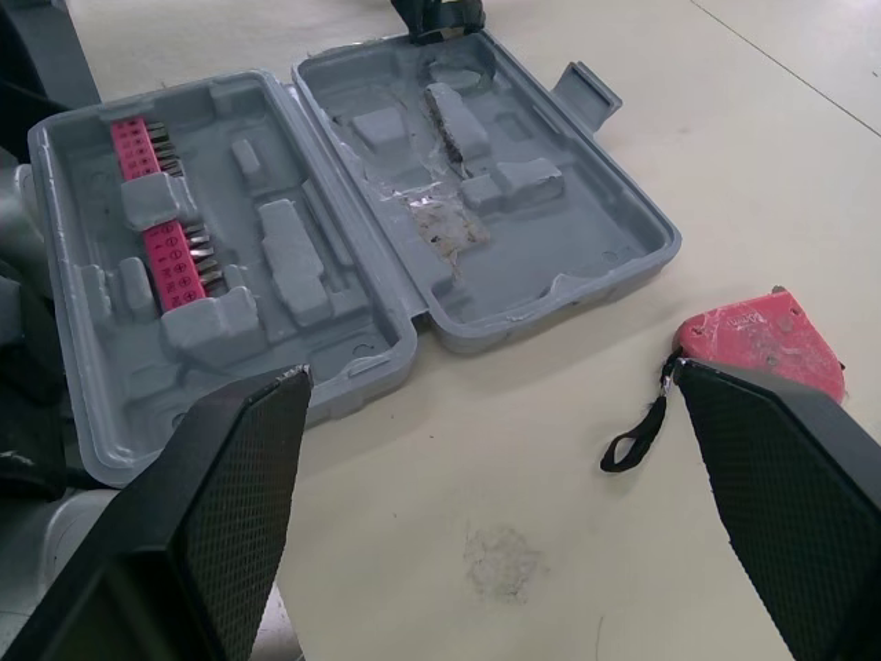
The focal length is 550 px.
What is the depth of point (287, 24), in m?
0.35
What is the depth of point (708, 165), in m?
0.29
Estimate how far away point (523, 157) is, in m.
0.28
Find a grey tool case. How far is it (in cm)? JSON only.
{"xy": [410, 182], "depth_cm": 27.1}
